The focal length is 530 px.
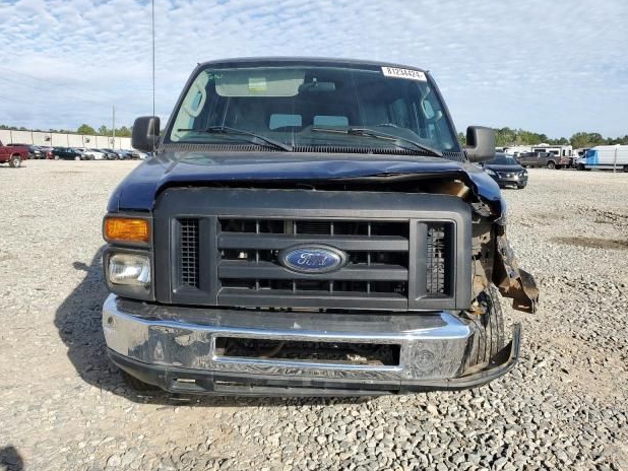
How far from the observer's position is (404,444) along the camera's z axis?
279 cm

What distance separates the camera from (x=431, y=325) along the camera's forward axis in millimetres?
2433

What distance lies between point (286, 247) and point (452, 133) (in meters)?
1.91

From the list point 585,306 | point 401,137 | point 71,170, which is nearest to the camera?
point 401,137

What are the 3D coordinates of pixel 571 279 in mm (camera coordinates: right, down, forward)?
(3105, 532, 6368)

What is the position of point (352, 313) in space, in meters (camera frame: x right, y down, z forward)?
(0.18, 0.37, 2.49)

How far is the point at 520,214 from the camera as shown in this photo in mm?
13310

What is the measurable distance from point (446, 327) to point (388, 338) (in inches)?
11.4

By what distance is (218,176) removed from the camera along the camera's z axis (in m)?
2.52

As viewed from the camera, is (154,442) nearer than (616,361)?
Yes

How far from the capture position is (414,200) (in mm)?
2459

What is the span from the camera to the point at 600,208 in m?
15.2

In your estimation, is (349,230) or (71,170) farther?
(71,170)

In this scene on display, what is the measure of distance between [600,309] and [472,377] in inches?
132

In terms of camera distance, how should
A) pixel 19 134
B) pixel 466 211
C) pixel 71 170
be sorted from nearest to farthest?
1. pixel 466 211
2. pixel 71 170
3. pixel 19 134

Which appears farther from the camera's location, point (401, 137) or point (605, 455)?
point (401, 137)

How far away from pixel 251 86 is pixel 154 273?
1.93m

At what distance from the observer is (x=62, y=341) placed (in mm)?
4066

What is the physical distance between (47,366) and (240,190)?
2165 millimetres

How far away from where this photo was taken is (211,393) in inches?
97.7

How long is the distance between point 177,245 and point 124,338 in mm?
518

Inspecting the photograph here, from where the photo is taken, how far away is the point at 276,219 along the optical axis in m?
2.43

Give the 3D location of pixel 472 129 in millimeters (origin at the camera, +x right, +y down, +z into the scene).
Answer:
(1164, -783, 3885)
